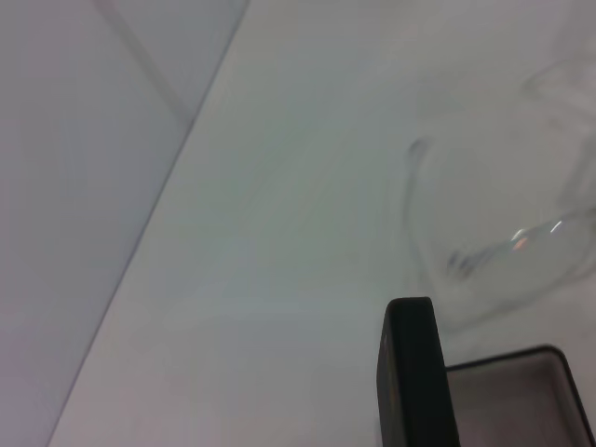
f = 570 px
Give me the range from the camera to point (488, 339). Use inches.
about 12 inches

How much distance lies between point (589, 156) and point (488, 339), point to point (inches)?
about 5 inches

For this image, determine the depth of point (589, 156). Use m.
about 0.35 meters

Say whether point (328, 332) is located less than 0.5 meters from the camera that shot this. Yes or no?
yes

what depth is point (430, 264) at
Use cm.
about 35 centimeters

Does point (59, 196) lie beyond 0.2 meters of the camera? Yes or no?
yes

